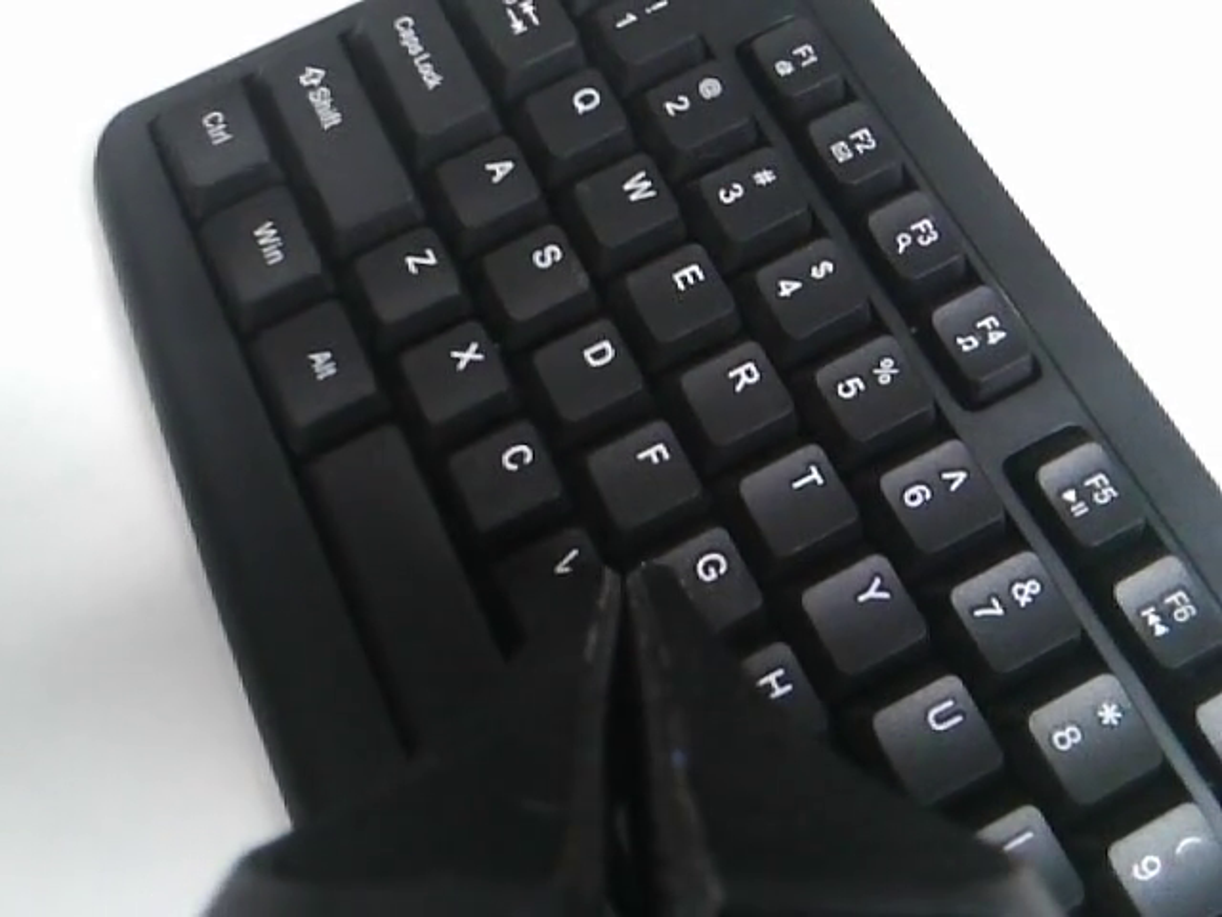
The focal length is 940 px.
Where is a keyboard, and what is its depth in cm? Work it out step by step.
Pixel: (520, 295)
Edge pixels: (174, 458), (1196, 458)
Size in pixels = 1196 − 174 = 1022 px
True size ≈ 16.0 cm
Distance = focal length × true size ÷ size in pixels = 940 × 16.0 ÷ 1022 = 14.7 cm
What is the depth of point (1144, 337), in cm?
16.5
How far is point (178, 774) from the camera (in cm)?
14.8
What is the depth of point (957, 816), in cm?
12.9
